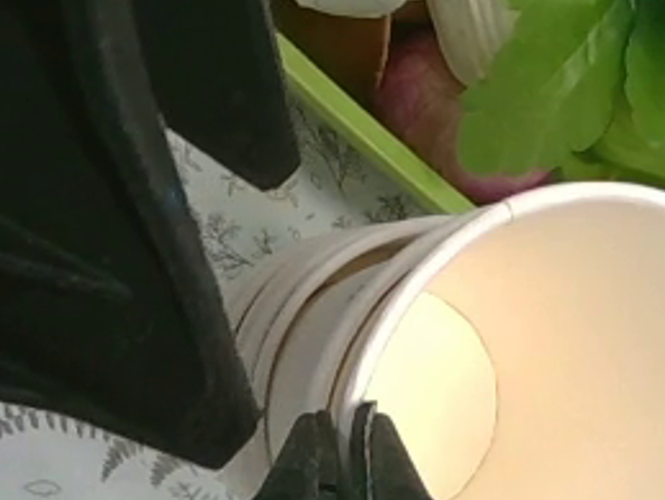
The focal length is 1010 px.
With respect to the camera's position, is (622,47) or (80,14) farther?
(622,47)

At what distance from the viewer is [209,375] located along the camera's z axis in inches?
5.79

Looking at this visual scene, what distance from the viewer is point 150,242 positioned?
132mm

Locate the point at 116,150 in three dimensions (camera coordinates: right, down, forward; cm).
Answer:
(-2.5, -1.2, 12.0)

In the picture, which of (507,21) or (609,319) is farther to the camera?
(507,21)

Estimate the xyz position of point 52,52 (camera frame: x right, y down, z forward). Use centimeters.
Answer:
(-3.2, -2.2, 11.7)

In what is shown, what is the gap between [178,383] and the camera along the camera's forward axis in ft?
0.483

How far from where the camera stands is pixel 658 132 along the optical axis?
319mm

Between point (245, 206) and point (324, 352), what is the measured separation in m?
0.239

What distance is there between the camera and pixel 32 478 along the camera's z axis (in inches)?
14.42

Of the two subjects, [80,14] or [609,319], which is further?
[609,319]

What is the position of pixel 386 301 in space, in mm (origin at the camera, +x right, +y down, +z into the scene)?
(8, 8, 146)

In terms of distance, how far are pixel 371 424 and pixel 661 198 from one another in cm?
5.9

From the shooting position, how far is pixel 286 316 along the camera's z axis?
207 mm

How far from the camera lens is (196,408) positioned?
15.0 cm

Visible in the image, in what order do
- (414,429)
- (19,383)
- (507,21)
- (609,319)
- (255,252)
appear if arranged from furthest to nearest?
(255,252)
(507,21)
(414,429)
(609,319)
(19,383)

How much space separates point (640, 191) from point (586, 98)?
17.7 cm

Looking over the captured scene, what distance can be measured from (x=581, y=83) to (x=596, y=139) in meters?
0.021

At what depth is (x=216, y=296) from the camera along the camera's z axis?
0.143 meters

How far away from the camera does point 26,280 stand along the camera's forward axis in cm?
13.6

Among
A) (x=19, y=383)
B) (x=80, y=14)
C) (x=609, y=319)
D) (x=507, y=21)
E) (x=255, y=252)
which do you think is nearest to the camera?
(x=80, y=14)

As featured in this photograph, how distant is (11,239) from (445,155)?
0.789ft

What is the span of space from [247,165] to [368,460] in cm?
12.5
